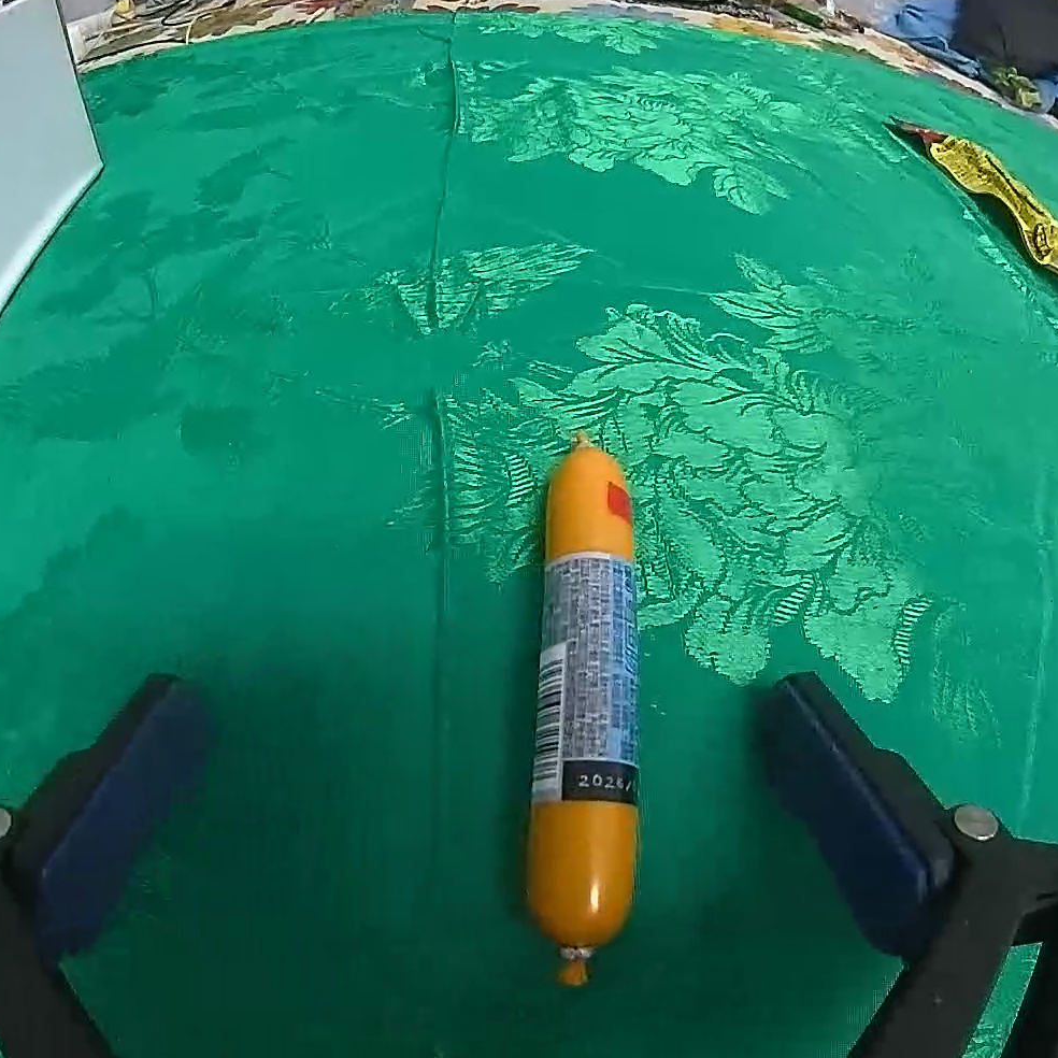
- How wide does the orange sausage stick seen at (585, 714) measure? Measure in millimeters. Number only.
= 16
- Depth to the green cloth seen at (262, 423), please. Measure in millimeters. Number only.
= 153
